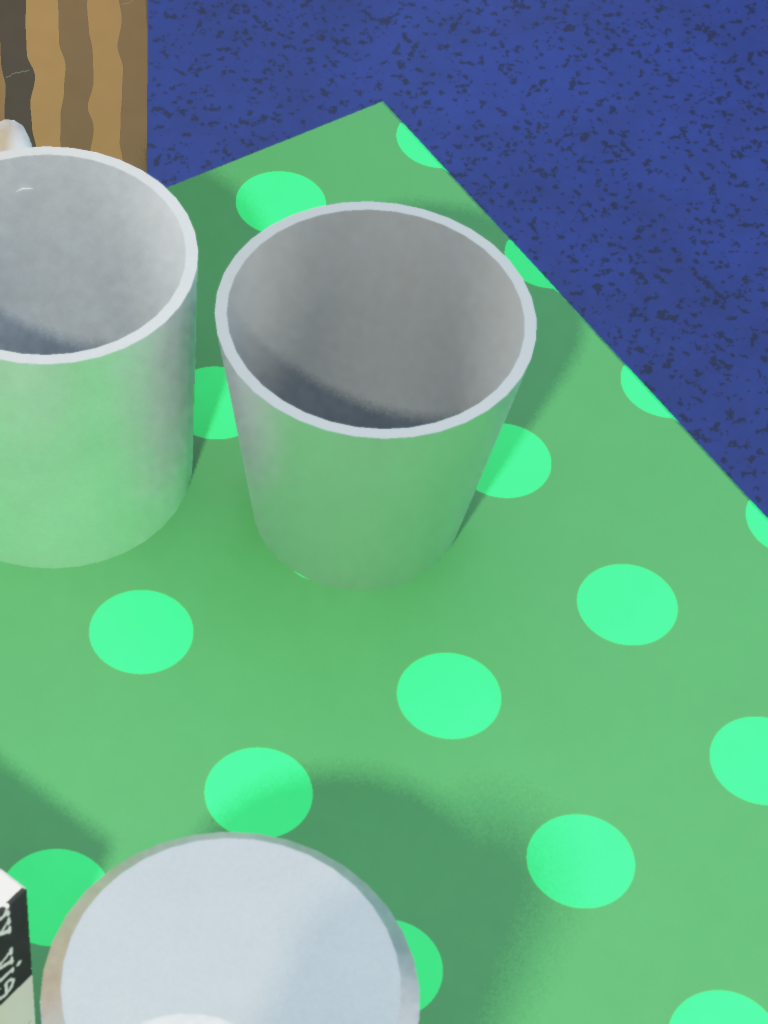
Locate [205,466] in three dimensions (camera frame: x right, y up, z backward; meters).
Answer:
(-0.050, 0.013, -0.741)

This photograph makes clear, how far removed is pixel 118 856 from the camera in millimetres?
661

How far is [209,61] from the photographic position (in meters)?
2.14

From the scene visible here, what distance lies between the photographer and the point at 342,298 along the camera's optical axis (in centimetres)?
71.8

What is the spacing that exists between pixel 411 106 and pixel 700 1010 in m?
1.55

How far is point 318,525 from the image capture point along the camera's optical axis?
69.2 cm

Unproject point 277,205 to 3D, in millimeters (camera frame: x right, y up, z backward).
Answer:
(-32, 93, -808)

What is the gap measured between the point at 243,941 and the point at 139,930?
0.02 meters

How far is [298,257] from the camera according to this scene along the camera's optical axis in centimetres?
70.2

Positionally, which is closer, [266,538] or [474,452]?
[474,452]

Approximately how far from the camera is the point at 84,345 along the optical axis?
0.75 metres

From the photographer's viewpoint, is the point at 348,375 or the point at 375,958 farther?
the point at 348,375

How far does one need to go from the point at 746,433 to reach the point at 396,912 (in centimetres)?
131.4

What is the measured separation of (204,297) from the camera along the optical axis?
78.2cm

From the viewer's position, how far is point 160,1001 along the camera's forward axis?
0.51 m

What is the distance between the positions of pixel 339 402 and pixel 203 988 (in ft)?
0.85

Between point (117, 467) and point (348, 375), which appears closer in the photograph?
point (117, 467)
